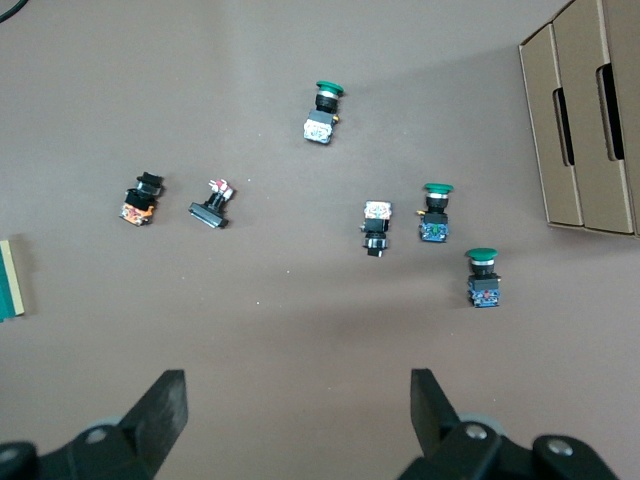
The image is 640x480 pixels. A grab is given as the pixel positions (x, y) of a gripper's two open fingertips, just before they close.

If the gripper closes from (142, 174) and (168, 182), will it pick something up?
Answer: Yes

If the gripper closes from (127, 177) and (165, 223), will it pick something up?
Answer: Yes

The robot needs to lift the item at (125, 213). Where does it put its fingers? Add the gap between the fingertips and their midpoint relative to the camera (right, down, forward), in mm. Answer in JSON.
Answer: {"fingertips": [[145, 228], [146, 169]], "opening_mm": 87, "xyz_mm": [-262, -63, 573]}

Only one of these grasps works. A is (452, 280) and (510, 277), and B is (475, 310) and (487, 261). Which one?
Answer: A

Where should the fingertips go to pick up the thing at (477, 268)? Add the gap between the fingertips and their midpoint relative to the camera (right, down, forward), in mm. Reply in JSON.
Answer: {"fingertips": [[460, 276], [502, 275]], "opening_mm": 58, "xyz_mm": [223, 48, 541]}

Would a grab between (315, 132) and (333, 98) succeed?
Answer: No

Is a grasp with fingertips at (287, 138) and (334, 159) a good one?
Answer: No

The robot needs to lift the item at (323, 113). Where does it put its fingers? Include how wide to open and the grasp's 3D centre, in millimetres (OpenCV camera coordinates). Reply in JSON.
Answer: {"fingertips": [[305, 109], [345, 120]], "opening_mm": 58, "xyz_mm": [4, -175, 535]}

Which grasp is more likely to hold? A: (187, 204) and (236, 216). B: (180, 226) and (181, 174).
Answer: A

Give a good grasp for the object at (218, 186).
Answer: [[215, 229], [216, 176]]

